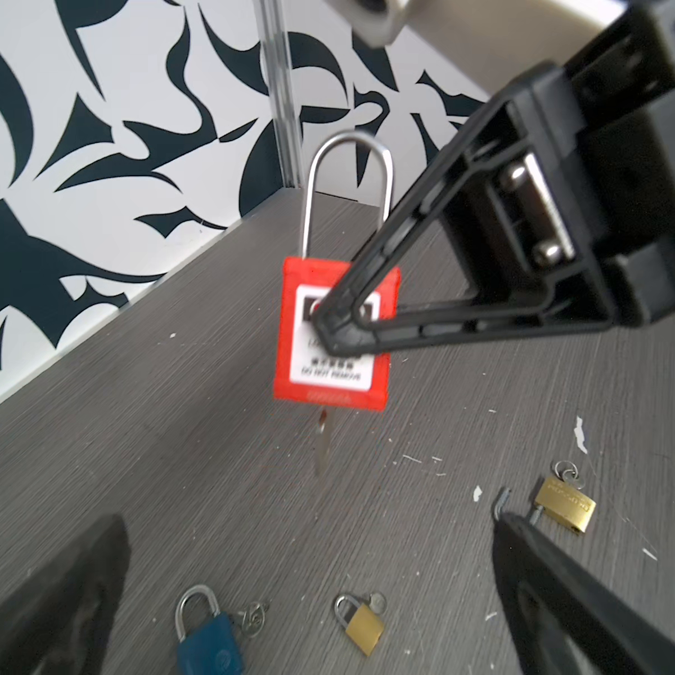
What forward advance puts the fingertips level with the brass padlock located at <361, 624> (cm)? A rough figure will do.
~8 cm
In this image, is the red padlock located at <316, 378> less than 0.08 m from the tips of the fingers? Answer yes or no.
yes
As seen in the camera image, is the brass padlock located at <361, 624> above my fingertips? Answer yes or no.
no
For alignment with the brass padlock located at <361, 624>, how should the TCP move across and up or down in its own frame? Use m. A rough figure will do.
right 0.04 m and down 0.20 m
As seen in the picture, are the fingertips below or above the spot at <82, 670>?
above
